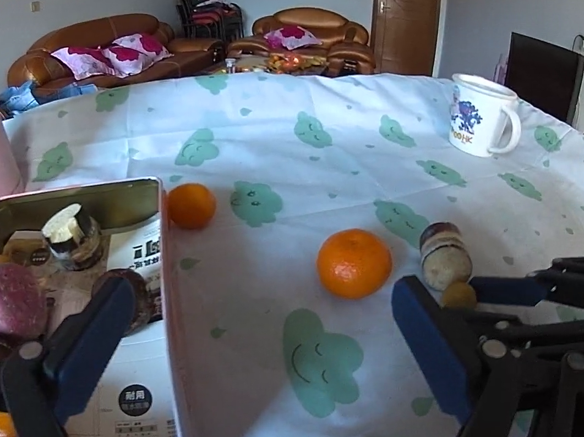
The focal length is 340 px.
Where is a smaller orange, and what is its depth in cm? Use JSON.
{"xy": [189, 203], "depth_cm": 25.2}
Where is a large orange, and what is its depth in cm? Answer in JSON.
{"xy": [354, 263], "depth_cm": 19.0}
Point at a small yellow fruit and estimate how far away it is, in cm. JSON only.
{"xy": [458, 295], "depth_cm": 17.7}
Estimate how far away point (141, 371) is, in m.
0.153
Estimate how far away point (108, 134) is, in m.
0.369
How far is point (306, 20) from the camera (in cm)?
355.9
